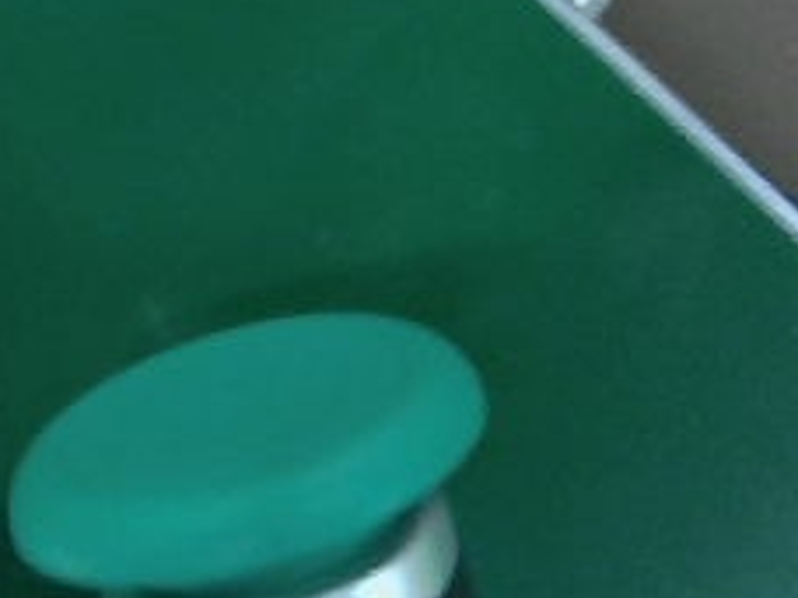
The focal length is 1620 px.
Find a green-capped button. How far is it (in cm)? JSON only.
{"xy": [257, 452], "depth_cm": 13.6}
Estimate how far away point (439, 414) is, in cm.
14.0
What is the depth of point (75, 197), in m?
0.15
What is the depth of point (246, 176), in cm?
15.1
